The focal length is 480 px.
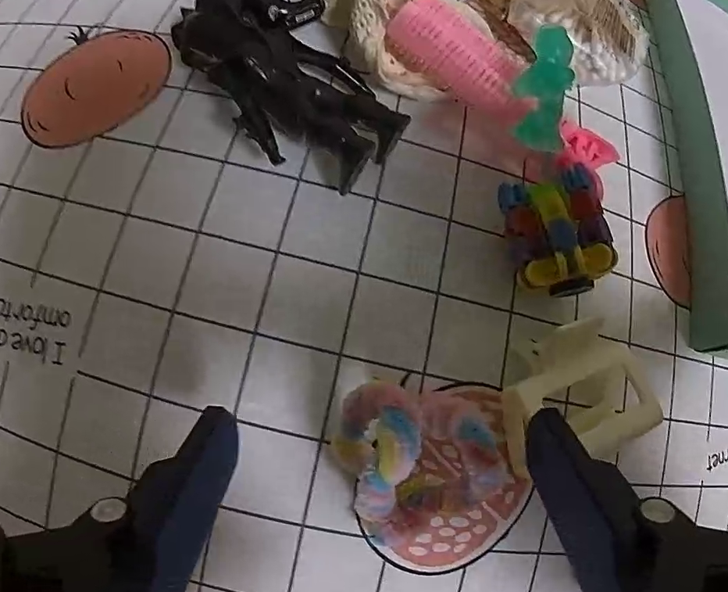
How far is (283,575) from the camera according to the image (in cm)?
12.3

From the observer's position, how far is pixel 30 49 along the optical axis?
0.150 meters

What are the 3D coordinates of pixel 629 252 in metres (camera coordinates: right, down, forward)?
(0.106, -0.017, 0.171)

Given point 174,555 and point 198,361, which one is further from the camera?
point 198,361

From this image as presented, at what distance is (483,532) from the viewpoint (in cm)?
13.5

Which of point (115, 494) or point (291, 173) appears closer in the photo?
point (115, 494)

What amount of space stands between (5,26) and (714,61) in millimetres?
406

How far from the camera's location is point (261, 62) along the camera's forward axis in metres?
0.139

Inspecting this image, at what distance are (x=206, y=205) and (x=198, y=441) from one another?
8.4 cm

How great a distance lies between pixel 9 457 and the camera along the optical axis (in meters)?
0.116

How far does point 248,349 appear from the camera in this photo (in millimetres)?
139

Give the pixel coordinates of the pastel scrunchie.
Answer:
(405, 457)

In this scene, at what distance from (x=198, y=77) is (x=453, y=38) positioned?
0.094 metres

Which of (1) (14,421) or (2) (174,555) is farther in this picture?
(1) (14,421)

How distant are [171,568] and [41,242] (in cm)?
12.0

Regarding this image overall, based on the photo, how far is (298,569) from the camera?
12.4cm

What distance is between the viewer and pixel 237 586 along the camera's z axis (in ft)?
0.393

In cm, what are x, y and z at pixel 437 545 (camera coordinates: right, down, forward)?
(2.2, 7.7, 13.2)
